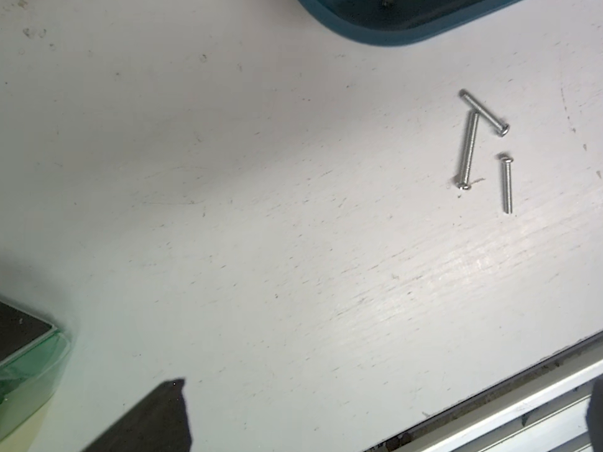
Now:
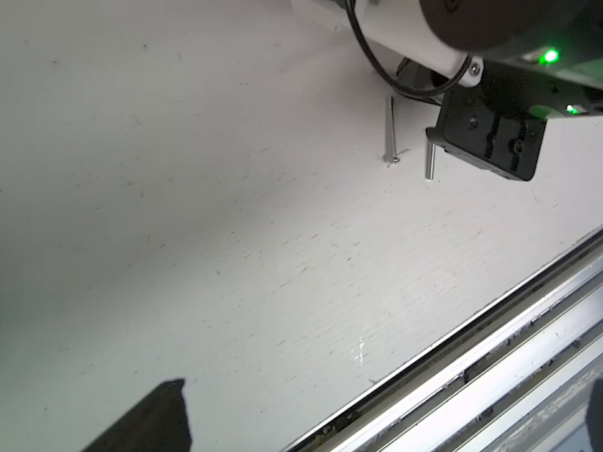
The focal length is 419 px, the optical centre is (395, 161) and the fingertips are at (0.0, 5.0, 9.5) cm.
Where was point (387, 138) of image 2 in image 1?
[461, 160]
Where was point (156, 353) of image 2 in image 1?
[219, 366]
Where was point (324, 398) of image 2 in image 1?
[376, 424]
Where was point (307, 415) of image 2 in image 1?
[359, 437]
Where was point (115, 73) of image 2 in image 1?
[176, 86]
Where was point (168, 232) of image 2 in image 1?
[229, 253]
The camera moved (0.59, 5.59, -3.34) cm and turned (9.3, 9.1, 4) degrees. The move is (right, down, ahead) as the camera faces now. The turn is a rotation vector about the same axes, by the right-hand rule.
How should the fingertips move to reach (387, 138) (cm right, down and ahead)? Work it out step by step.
Match in image 1: (461, 160)
Lens distortion: small
Without the rotation = (461, 160) rotated by (-9.3, -9.1, -4) degrees = (396, 226)
Parallax in y = 226 - 138 = 88 px
Pixels from centre = 226 - 161 = 65 px
Depth = (focal length × move down - pixels from centre × move ahead) / parallax = (419 × 5.59 - 65 × (-3.34)) / 88 = (2342.21 - (-217.1)) / 88 = 2559.31 / 88 = 29.1 cm
Right of the camera = (x - centre x) × depth / focal length = (387 - 395) × 29.1 / 419 = -0.6 cm
Down from the camera = (y - centre y) × depth / focal length = (138 - 161) × 29.1 / 419 = -1.6 cm
Offset = (right, down, depth) - fingertips = (-0.6, -1.6, 29.1) - (0.0, 5.0, 9.5) = (-0.6, -6.6, 19.6) cm
Between the fingers? no
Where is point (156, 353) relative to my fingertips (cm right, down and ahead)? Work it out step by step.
Match in image 1: (219, 366)
Lens distortion: small
Without the rotation = (219, 366) rotated by (-9.3, -9.1, -4) degrees = (130, 500)
Parallax in y = 500 - 353 = 147 px
Pixels from centre = 500 - 161 = 339 px
Depth = (focal length × move down - pixels from centre × move ahead) / parallax = (419 × 5.59 - 339 × (-3.34)) / 147 = (2342.21 - (-1132.26)) / 147 = 3474.47 / 147 = 23.6 cm
Right of the camera ≈ -13.4 cm
Down from the camera ≈ 10.1 cm
Offset = (right, down, depth) - fingertips = (-13.4, 10.1, 23.6) - (0.0, 5.0, 9.5) = (-13.4, 5.1, 14.1) cm
Between the fingers? no
